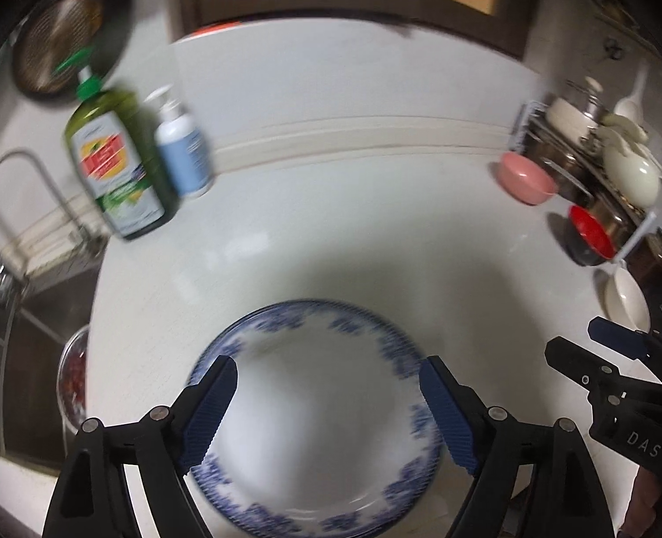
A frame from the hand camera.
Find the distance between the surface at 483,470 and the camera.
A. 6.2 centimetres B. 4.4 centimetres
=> B.
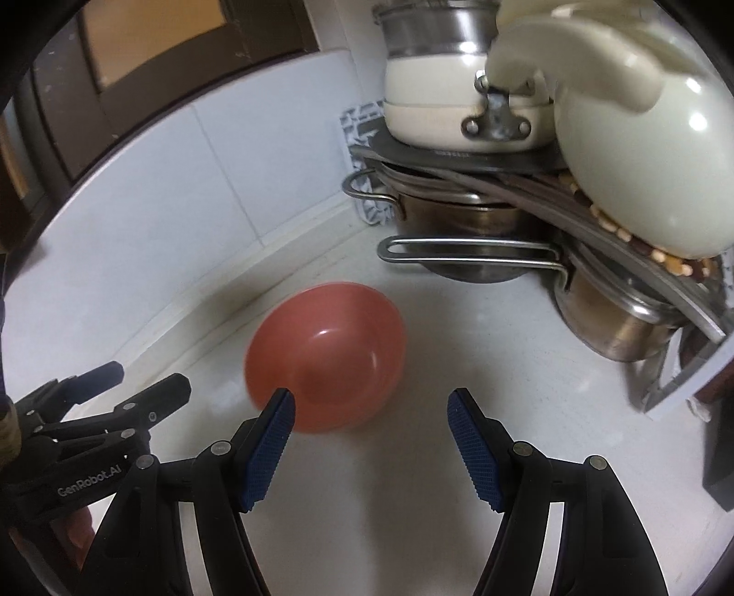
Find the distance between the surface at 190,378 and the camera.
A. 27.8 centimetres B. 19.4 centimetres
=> A.
